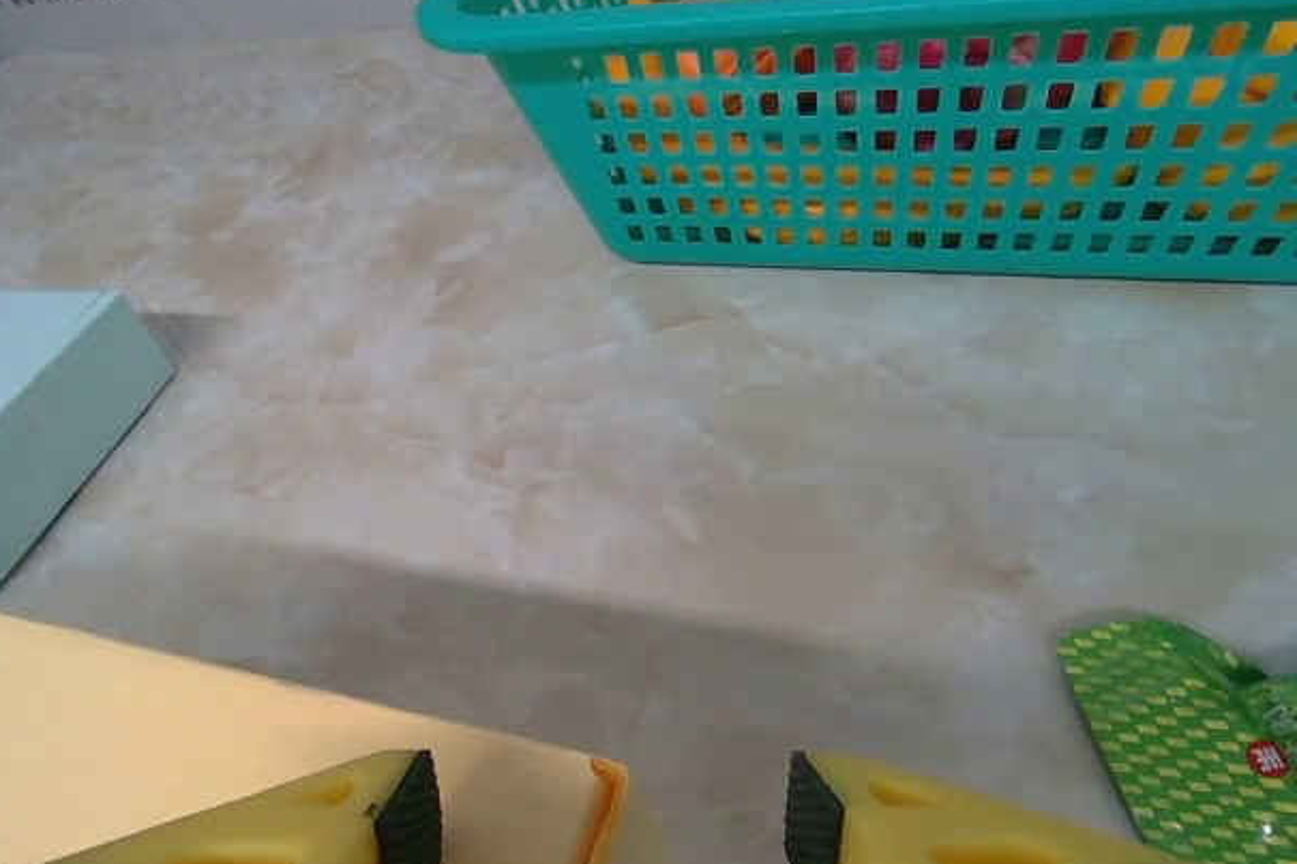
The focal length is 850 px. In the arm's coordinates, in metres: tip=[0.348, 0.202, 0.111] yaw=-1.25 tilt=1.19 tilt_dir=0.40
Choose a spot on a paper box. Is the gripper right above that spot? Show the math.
Paper box: pixel (76, 740)
Going straight down, the gripper lands at: (628, 815)
Error right in the image: about -0.077 m
Error up in the image: about 0.015 m
Image right, in the arm's axes = (cos(yaw), sin(yaw)) = (cos(-1.25), sin(-1.25)) = (0.315, -0.949)
Image up, in the arm's axes = (-sin(yaw), cos(yaw)) = (0.949, 0.315)
Move = error right * image right + error up * image up = -0.077 * (0.315, -0.949) + 0.015 * (0.949, 0.315) = (-0.010, 0.078) m
Goal = tip + move = (0.348, 0.202) + (-0.010, 0.078) = (0.338, 0.280) m
Length of the move = sqrt((-0.010)^2 + 0.078^2) = 0.079 m
Lined up (within 0.02 m)? 0.079 >= 0.02, so no
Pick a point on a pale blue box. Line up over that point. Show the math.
Pale blue box: pixel (37, 376)
Going straight down, the gripper lands at: (628, 815)
Error right in the image: about -0.205 m
Error up in the image: about 0.176 m
Image right, in the arm's axes = (cos(yaw), sin(yaw)) = (cos(-1.25), sin(-1.25)) = (0.315, -0.949)
Image up, in the arm's axes = (-sin(yaw), cos(yaw)) = (0.949, 0.315)
Move = error right * image right + error up * image up = -0.205 * (0.315, -0.949) + 0.176 * (0.949, 0.315) = (0.102, 0.250) m
Goal = tip + move = (0.348, 0.202) + (0.102, 0.250) = (0.450, 0.452) m
Length of the move = sqrt(0.102^2 + 0.250^2) = 0.270 m
Lined up before the move (within 0.02 m)? 0.270 >= 0.02, so no
